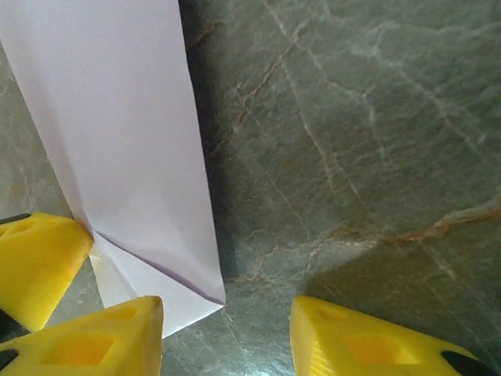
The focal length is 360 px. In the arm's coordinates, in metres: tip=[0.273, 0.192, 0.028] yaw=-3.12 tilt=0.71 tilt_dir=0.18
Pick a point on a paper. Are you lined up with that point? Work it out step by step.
Paper: pixel (90, 33)
Spot straight below the gripper: (255, 286)
Error right in the image: about -0.058 m
Error up in the image: about 0.061 m
Image right, in the arm's axes = (cos(yaw), sin(yaw)) = (cos(-3.12), sin(-3.12)) = (-1.000, -0.022)
Image up, in the arm's axes = (-sin(yaw), cos(yaw)) = (0.022, -1.000)
Move = error right * image right + error up * image up = -0.058 * (-1.000, -0.022) + 0.061 * (0.022, -1.000) = (0.059, -0.060) m
New position = tip + move = (0.273, 0.192) + (0.059, -0.060) = (0.332, 0.132) m
Length of the move = sqrt(0.059^2 + (-0.060)^2) = 0.084 m
Lined up (within 0.02 m)? 0.084 >= 0.02, so no
